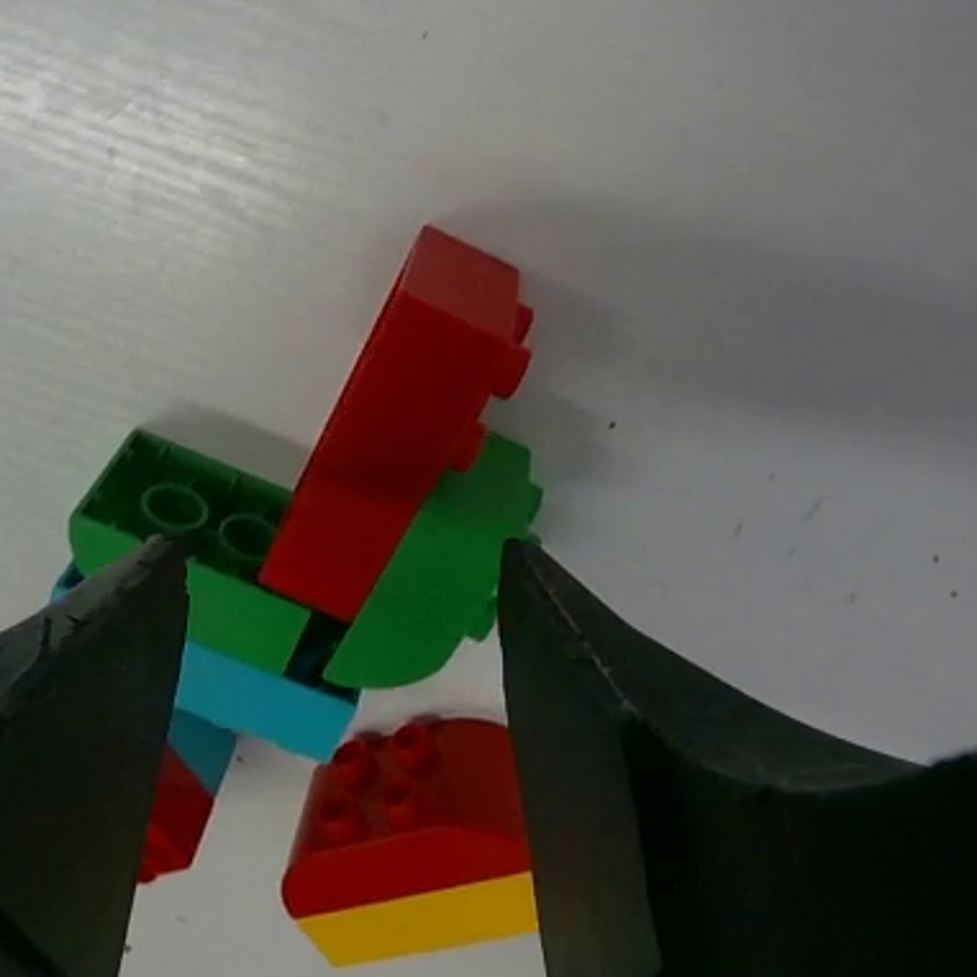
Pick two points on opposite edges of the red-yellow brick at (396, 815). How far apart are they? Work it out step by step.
Actual size ≈ 5.0 cm
Endpoints: (382, 731), (419, 953)
Size in pixels = sqrt((419 - 382)^2 + (953 - 731)^2) = 225 px
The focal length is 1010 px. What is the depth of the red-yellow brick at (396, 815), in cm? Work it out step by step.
Depth = focal length * actual size / size in pixels = 1010 * 5.0 / 225 = 22.4 cm
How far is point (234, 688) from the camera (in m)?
0.198
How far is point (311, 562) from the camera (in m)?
0.177
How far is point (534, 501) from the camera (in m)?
0.179
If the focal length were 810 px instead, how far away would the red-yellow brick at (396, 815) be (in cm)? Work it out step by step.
Depth = focal length * actual size / size in pixels = 810 * 5.0 / 225 = 18.0 cm
